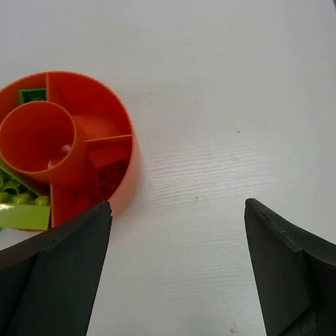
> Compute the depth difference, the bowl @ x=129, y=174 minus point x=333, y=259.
0.188 meters
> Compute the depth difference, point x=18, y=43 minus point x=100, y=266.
0.265 meters
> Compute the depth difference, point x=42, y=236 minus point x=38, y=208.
-0.137 meters
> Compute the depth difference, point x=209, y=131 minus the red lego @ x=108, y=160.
0.107 meters
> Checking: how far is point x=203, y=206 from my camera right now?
0.340 meters
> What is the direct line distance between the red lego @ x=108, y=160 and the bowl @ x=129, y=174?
0.022 meters
